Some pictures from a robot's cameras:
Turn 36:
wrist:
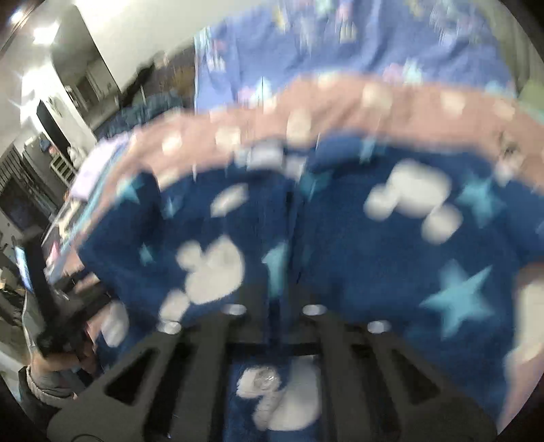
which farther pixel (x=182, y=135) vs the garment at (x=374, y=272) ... pixel (x=182, y=135)
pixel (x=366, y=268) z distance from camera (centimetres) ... 13.5
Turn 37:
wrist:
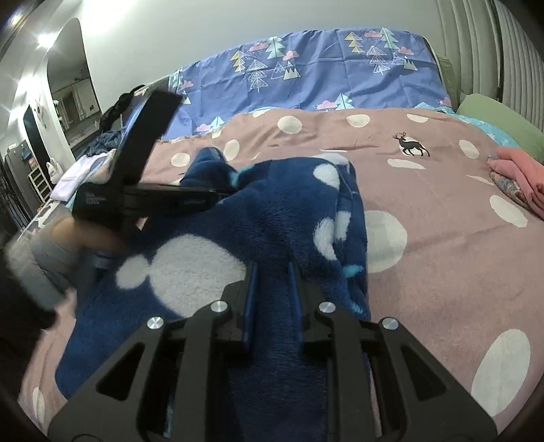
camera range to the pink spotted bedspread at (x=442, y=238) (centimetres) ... 14.2
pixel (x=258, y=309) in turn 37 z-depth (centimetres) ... 9.4
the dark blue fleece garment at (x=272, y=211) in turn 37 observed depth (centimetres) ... 12.5
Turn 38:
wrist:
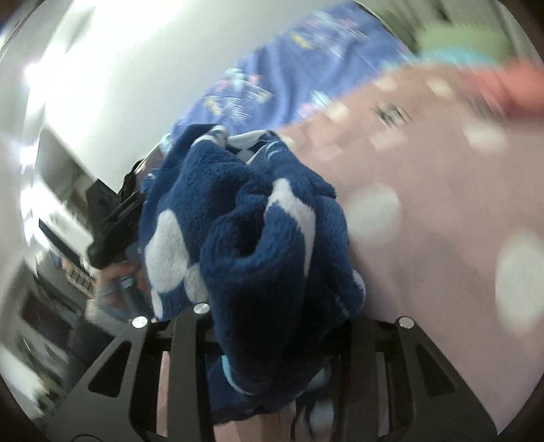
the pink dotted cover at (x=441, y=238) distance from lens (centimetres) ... 13.8
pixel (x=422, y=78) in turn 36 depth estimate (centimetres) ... 46.4
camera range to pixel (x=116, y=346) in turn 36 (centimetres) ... 14.3
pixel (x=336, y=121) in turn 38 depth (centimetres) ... 53.9
